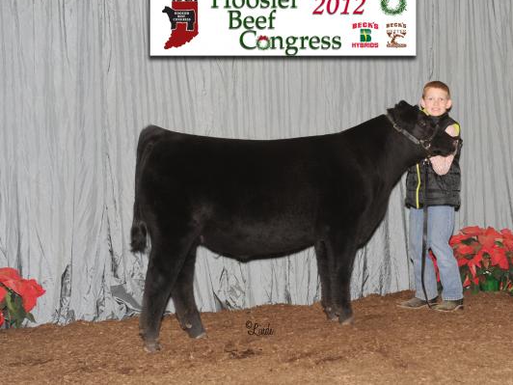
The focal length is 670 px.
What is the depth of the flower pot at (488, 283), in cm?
544.5
